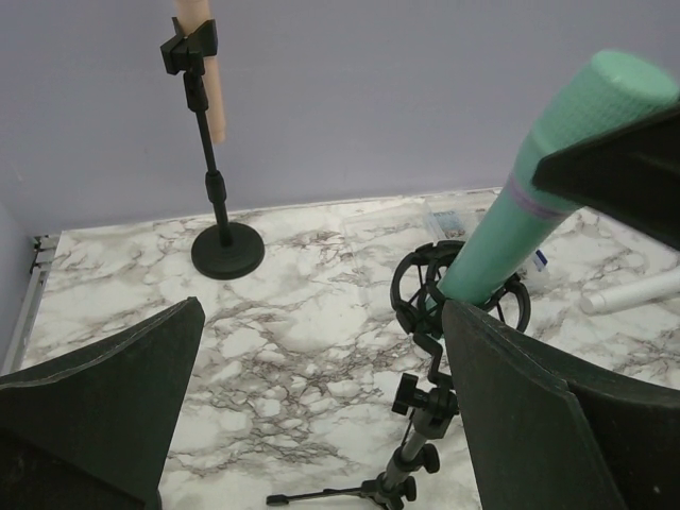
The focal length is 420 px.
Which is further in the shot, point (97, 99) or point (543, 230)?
point (97, 99)

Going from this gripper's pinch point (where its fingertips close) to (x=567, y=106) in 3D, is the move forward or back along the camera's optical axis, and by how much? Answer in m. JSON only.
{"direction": "forward", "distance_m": 0.019}

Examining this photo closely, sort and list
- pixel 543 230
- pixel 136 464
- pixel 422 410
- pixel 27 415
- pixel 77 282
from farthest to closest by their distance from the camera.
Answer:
pixel 77 282 > pixel 422 410 > pixel 543 230 > pixel 136 464 > pixel 27 415

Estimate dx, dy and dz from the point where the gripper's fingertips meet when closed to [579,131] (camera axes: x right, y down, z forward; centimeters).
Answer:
(10.1, -7.1, 1.6)

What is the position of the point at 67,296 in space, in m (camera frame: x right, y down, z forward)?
(-0.382, 0.051, 0.571)

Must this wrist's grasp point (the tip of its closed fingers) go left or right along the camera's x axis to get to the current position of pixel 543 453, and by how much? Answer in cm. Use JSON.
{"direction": "right", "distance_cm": 4.4}

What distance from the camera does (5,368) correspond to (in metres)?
0.51

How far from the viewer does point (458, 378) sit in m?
0.13

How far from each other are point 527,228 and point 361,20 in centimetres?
44.2

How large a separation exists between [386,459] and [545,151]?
393 mm

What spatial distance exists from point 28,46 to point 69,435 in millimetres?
571

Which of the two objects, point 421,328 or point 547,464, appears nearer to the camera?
point 547,464

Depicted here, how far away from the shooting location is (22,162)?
568 mm

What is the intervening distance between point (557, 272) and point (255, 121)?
1.727 feet

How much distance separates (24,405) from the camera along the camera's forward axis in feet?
0.22

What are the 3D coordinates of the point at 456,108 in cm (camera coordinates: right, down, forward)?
(18.2, -24.2, 66.4)

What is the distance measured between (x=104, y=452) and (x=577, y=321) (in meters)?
0.66

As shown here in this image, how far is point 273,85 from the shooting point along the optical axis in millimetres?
572

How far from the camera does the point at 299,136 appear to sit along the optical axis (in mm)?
640

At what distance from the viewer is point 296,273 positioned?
0.63 m

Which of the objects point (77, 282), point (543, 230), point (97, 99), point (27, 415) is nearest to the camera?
point (27, 415)

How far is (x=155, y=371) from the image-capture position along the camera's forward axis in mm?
111

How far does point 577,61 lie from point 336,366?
1.954ft

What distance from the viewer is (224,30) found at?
503mm

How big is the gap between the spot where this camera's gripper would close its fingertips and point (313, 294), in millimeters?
459

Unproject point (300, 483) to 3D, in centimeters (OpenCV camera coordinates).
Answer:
(-4.5, 23.8, 43.9)

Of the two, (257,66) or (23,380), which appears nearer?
(23,380)
